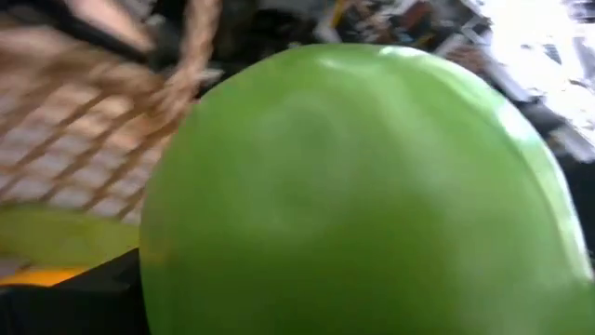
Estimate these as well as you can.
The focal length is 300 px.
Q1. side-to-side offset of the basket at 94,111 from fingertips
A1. 13.1 centimetres left, more or less.

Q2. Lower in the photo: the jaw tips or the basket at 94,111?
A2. In the photo, the jaw tips appear lower than the basket at 94,111.

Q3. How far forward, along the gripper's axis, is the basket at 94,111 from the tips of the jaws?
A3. Around 8.2 centimetres forward.

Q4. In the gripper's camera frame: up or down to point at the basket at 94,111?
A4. Nudge it up.

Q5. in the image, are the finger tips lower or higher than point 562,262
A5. In the image, the finger tips appear higher than point 562,262.

